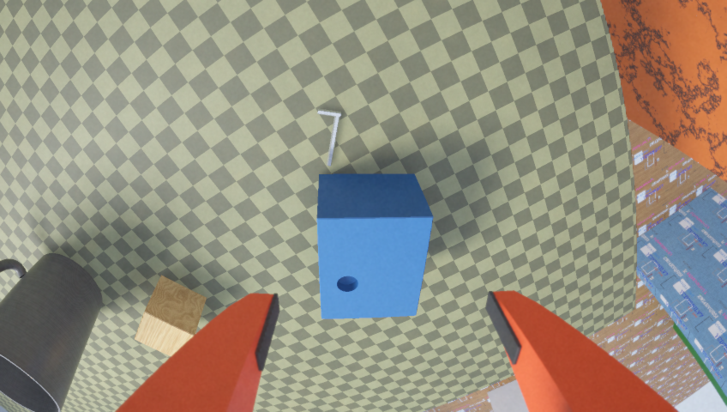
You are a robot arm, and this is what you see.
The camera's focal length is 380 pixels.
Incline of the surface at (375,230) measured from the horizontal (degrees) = 0 degrees
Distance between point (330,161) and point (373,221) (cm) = 6 cm
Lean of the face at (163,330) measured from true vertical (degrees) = 90 degrees
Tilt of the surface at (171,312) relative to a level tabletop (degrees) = 90 degrees
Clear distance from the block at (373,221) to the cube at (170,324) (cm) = 11 cm
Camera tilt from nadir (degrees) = 31 degrees
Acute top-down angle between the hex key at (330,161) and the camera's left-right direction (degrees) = 79 degrees
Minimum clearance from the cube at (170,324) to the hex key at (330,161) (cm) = 17 cm
